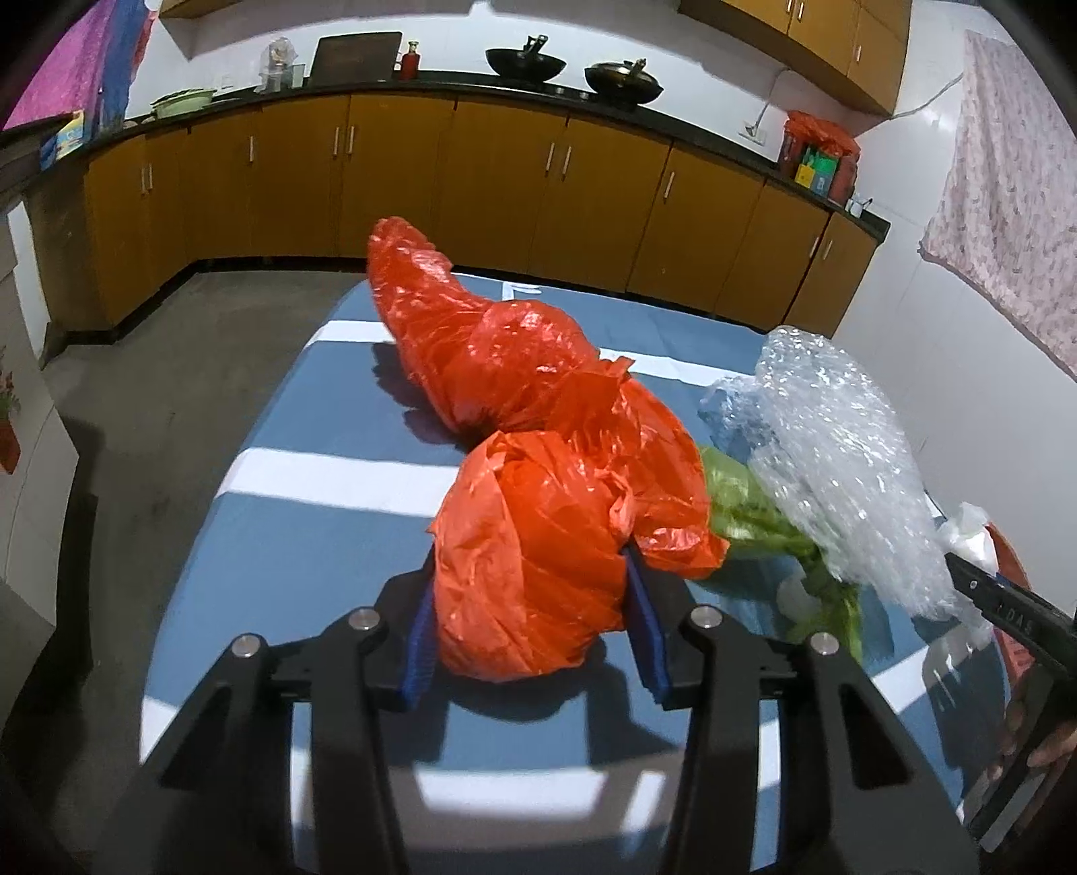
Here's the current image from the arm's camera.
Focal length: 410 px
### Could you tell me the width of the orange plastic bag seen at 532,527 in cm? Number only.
4.6

